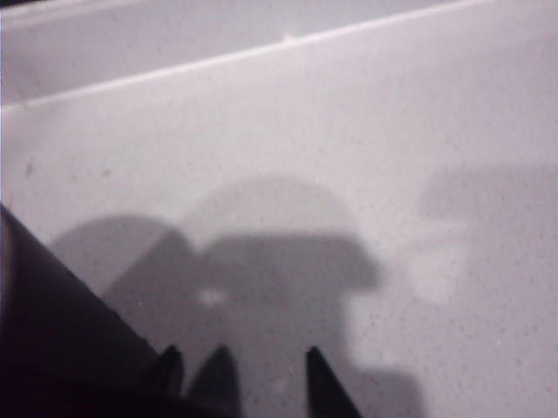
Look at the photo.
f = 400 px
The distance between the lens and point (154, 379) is 8.4 cm.
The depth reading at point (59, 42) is 24.1 cm.
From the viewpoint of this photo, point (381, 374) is 14.8 cm away.
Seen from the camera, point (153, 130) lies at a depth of 24.1 cm.
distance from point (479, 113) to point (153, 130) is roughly 19.2 cm
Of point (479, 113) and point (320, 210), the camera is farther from point (479, 113).
